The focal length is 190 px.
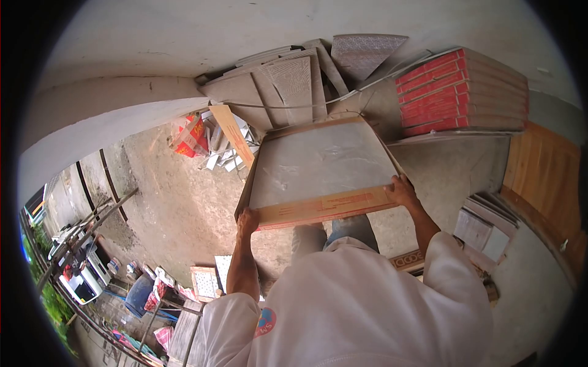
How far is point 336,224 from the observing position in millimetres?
624

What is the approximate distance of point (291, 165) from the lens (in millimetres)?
850

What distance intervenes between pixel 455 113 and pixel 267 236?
151.3cm

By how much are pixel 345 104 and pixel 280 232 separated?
3.508 feet

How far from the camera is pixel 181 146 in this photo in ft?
2.783

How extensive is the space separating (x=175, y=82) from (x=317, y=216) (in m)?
0.620

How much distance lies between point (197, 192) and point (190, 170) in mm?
195

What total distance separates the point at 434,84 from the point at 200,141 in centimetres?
130.9

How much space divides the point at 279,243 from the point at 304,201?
0.989 meters

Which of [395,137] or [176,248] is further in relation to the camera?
[176,248]

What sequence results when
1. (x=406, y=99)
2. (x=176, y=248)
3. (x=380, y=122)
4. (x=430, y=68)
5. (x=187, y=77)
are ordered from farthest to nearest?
1. (x=176, y=248)
2. (x=380, y=122)
3. (x=406, y=99)
4. (x=430, y=68)
5. (x=187, y=77)

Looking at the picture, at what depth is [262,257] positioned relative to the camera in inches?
64.58

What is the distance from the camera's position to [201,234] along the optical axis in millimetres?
1590

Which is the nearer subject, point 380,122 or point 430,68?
point 430,68

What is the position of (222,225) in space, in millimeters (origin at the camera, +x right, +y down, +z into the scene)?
(-717, 338, 1485)

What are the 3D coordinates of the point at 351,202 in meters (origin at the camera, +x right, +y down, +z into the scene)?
(0.157, 0.056, 0.638)

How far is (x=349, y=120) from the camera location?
1013 mm

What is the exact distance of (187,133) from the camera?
0.820 metres

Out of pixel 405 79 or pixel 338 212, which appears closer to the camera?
pixel 338 212

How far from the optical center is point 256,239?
61.51 inches

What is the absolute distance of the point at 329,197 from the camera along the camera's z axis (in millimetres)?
673

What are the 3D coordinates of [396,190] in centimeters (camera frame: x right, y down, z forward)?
(29.6, 1.3, 56.4)

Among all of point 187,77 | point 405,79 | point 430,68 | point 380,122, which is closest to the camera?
point 187,77
